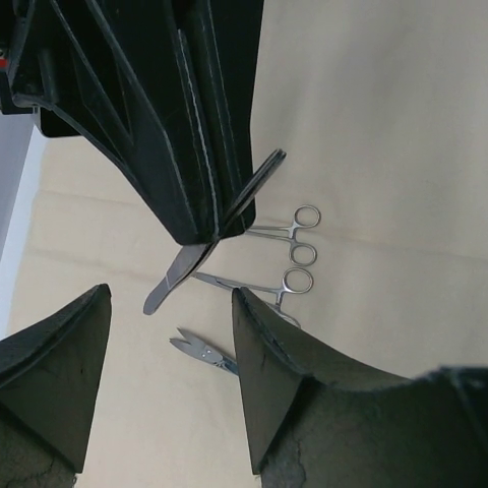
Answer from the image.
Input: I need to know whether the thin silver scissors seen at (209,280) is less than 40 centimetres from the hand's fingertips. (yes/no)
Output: yes
